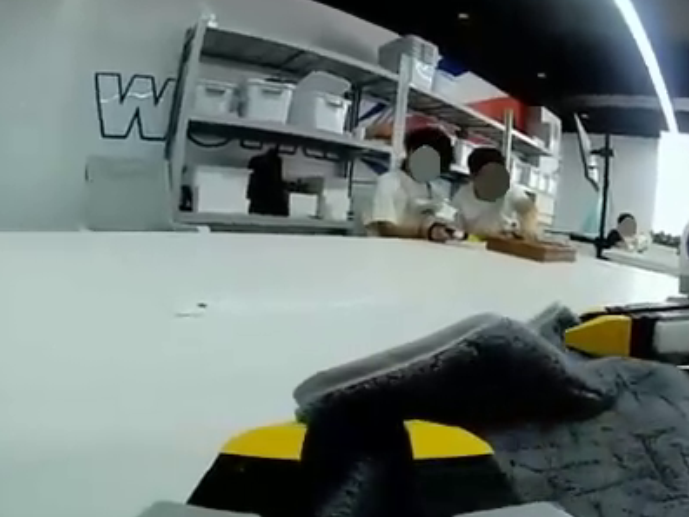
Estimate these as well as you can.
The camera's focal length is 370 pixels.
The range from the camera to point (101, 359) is 20.2 cm.
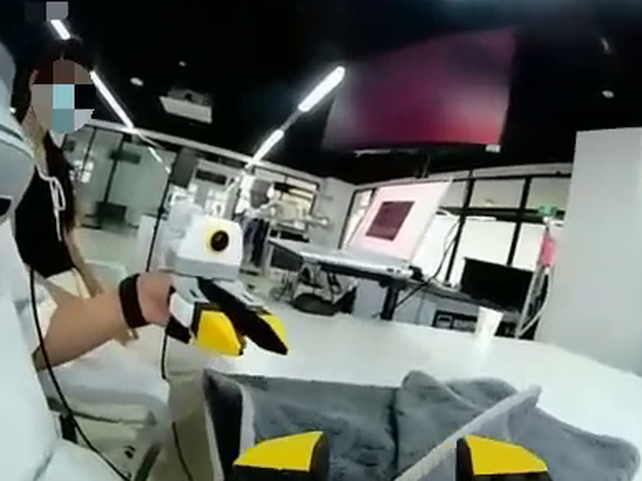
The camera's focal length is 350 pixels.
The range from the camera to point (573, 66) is 193.9 cm.
